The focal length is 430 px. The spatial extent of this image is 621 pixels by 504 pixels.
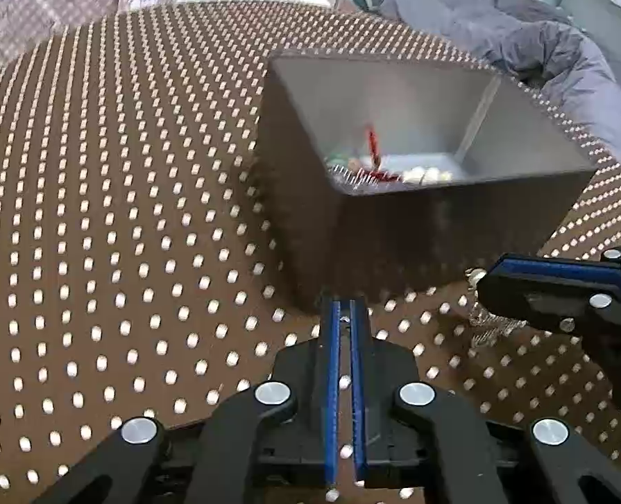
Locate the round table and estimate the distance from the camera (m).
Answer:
(63, 261), 0.160 m

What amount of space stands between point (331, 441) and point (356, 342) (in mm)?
31

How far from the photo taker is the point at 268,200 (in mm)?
203

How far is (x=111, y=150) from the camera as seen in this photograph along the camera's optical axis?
0.688 ft

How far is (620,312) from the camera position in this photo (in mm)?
103

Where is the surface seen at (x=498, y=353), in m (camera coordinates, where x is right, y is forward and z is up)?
(0.082, 0.173, -0.047)

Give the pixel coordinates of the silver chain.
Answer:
(491, 326)

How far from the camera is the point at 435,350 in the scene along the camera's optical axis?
17.0cm

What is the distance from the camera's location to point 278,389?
8.5 cm

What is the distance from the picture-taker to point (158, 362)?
0.473 feet

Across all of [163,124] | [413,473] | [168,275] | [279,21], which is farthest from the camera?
[279,21]

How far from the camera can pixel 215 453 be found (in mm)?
68

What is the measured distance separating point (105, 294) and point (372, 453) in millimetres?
126

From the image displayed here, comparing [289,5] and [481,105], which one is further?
[289,5]

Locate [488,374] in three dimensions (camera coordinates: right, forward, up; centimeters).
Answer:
(7.3, 16.5, -5.3)

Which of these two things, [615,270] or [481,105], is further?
[481,105]

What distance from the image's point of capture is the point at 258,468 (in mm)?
69

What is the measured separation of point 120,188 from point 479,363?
18.3cm

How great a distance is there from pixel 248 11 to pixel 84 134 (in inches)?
9.48

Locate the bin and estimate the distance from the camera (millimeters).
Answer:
(411,232), 147 millimeters
